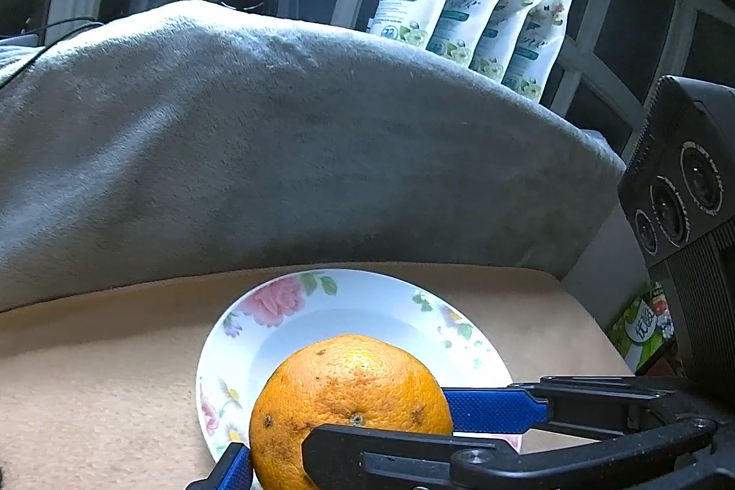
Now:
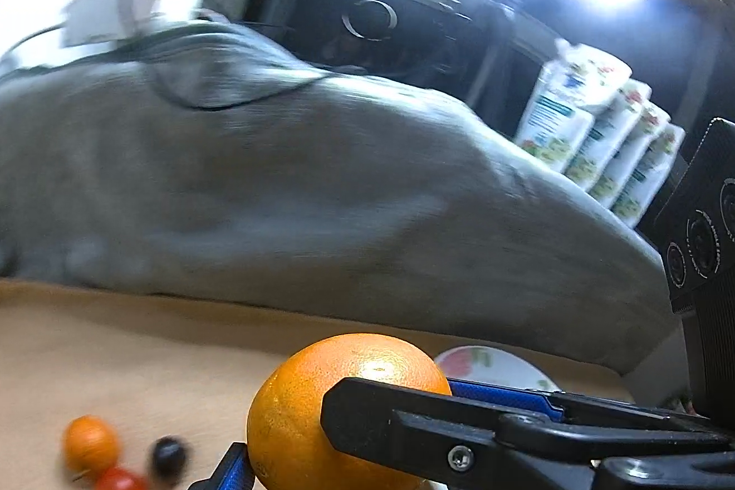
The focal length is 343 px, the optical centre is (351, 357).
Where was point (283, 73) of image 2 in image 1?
[9, 68]
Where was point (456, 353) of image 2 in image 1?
[275, 284]
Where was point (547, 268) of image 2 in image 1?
[380, 148]
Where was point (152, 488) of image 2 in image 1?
out of view
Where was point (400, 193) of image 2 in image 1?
[130, 120]
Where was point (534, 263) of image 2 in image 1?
[355, 145]
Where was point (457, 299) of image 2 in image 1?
[259, 218]
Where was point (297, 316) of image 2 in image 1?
[89, 296]
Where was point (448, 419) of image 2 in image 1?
on the gripper
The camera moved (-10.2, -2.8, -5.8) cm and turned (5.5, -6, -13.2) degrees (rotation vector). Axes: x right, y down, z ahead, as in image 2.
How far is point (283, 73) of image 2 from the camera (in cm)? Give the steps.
Match in image 1: (9, 68)
Lens distortion: too large to triangulate
Depth ≈ 14.6 cm
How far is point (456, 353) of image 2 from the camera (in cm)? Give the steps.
Match in image 1: (275, 284)
Lens distortion: small
Corrected for the turn = (275, 284) rotated by (-5.5, 6, 13.2) degrees = (327, 308)
Shift in x = 327 - 456 = -129 px
Pixels from centre = 327 - 351 = -24 px
Depth = (focal length · move right - pixels from centre · move ahead) / shift = (343 · (-10.2) - (-24) · (-5.8)) / (-129) = (-3498.6 - 139.2) / (-129) = -3637.8 / (-129) = 28.2 cm
